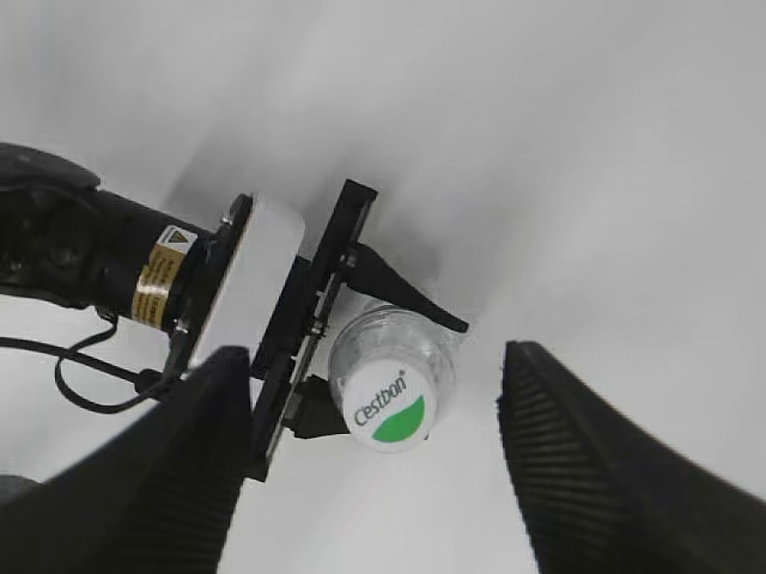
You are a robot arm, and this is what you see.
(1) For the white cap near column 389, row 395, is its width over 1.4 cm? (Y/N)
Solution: Y
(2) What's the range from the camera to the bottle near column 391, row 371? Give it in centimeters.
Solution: approximately 21.1 cm
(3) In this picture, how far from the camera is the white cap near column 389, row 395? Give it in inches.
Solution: approximately 8.2 in
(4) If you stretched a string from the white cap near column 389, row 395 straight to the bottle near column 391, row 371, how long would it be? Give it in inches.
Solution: approximately 0.3 in
